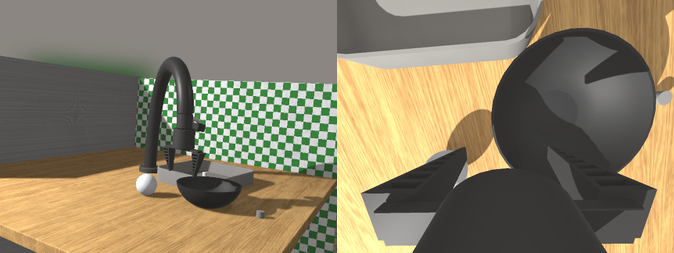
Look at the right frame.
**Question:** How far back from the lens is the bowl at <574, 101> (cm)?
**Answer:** 19.9 centimeters

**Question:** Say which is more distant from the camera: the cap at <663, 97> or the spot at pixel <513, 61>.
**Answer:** The cap at <663, 97>

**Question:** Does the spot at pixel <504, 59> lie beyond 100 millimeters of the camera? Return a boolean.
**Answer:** True

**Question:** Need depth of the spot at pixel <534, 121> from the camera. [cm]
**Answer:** 20.7 centimeters

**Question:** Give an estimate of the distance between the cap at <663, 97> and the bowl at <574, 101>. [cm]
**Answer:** 12.5 centimeters

